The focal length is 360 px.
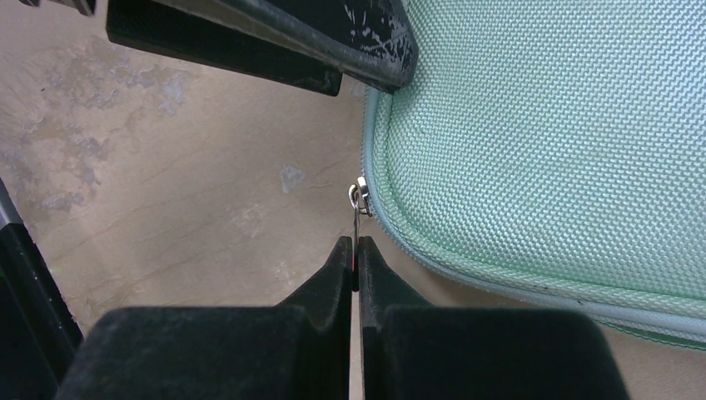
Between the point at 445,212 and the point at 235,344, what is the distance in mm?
89

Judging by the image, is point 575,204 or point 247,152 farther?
point 247,152

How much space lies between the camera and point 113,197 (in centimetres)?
24.8

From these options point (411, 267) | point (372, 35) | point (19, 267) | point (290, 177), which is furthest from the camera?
point (19, 267)

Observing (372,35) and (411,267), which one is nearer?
(372,35)

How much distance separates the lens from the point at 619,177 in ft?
0.328

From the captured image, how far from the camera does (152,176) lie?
9.60 inches

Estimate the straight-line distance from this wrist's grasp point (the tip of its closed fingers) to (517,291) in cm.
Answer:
6.5

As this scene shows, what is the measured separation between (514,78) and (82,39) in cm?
31.4

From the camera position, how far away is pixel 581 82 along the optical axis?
10.6 cm

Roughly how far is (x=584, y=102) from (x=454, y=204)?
0.048 metres

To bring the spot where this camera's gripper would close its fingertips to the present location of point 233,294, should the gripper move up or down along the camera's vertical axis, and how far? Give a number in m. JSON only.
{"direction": "down", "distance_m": 0.039}

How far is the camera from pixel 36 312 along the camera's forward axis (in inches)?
9.67

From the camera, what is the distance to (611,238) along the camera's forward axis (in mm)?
99

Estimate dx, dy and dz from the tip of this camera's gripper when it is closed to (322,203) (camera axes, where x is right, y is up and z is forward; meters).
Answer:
(-0.021, 0.017, 0.068)

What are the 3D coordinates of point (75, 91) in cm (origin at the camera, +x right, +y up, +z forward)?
(-21.1, 8.5, 26.5)

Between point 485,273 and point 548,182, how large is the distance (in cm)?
3.2

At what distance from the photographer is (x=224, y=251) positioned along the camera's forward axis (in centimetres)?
22.7

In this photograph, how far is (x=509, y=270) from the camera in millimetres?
107

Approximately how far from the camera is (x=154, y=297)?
23.4cm

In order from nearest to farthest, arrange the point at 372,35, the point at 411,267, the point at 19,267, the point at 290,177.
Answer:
the point at 372,35 < the point at 411,267 < the point at 290,177 < the point at 19,267

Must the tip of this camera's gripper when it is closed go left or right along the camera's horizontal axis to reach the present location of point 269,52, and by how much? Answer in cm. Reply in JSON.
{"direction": "left", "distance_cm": 3.0}

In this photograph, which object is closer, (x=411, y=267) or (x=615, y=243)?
(x=615, y=243)

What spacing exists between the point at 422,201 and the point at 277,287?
13.4 centimetres

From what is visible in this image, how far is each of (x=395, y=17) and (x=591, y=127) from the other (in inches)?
2.52

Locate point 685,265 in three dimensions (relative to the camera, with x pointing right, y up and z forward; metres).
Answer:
(0.087, -0.016, 0.095)

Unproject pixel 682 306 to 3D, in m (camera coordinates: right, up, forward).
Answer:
(0.086, -0.027, 0.095)
